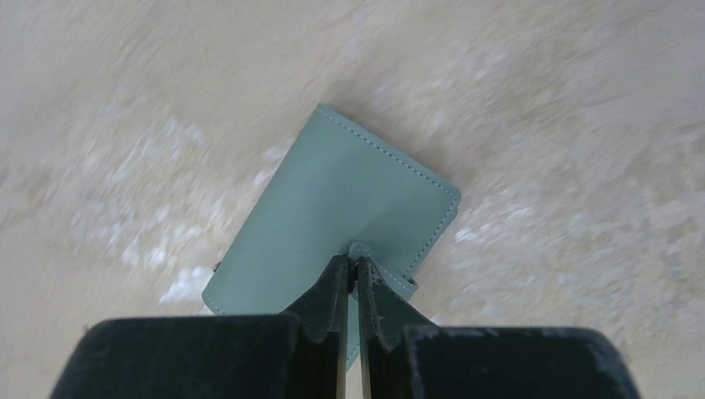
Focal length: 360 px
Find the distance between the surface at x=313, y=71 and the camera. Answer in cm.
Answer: 15.9 centimetres
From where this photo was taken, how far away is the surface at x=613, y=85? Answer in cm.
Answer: 15.5 centimetres
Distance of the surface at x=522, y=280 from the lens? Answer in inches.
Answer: 6.9 inches
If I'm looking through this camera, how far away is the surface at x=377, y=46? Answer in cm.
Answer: 15.6 centimetres
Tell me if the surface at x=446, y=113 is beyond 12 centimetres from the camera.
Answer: Yes
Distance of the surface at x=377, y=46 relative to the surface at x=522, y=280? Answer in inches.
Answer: 5.1 inches
